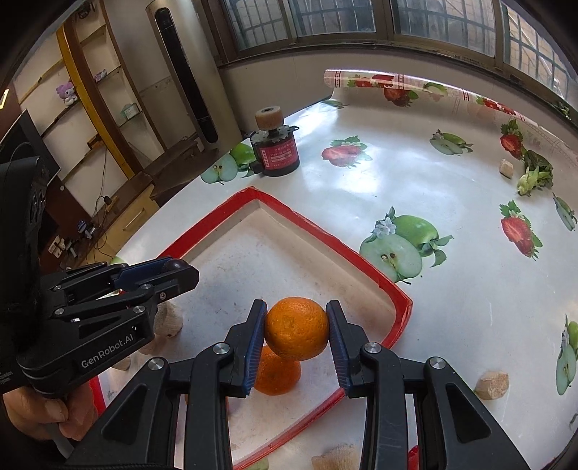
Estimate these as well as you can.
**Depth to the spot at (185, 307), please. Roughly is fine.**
Somewhere near 0.20 m.

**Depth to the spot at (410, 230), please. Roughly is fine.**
Somewhere near 0.20 m.

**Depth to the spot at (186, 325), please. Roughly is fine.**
Somewhere near 0.19 m.

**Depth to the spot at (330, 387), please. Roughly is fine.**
Somewhere near 0.14 m.

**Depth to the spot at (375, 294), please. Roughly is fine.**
Somewhere near 0.17 m.

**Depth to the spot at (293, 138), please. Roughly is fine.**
Somewhere near 0.27 m.

